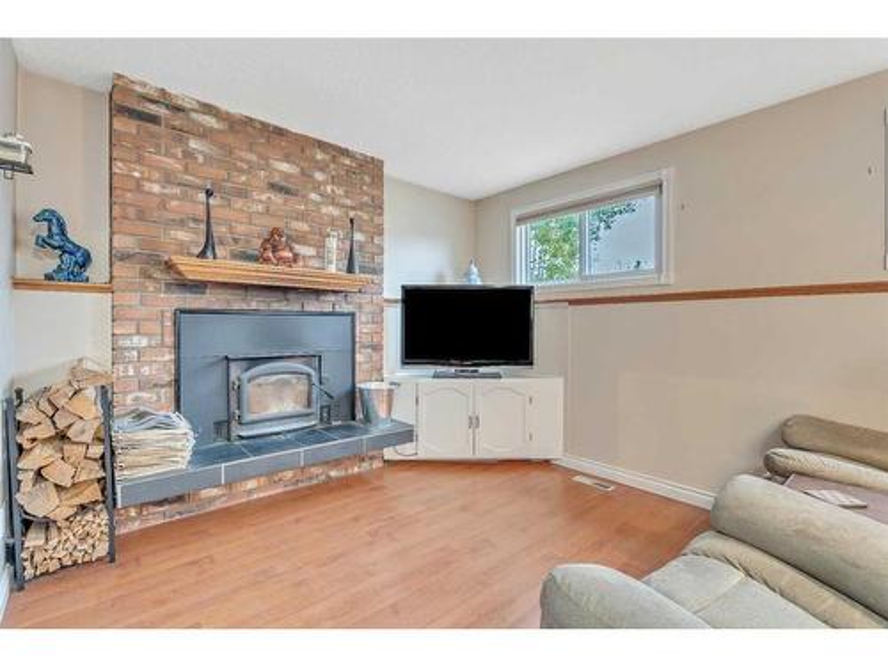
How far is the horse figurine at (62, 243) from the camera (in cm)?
212.1
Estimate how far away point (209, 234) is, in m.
2.424
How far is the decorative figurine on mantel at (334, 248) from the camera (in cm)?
294.3
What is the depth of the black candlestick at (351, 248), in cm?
303.8
